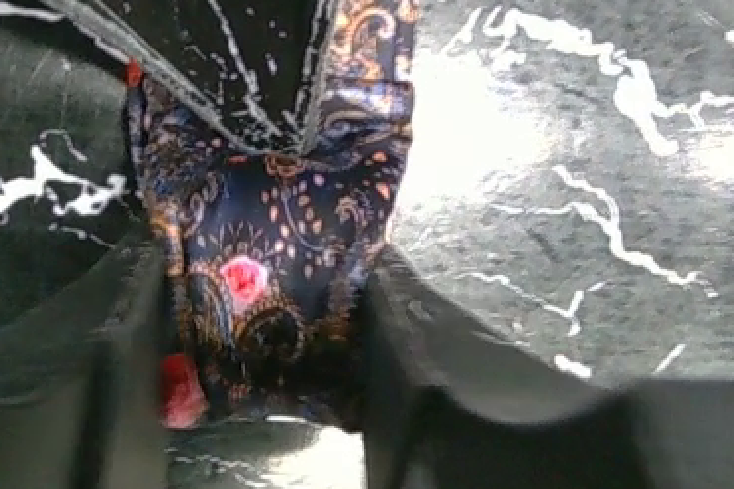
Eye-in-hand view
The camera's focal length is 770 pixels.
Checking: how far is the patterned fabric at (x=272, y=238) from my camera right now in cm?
12 cm
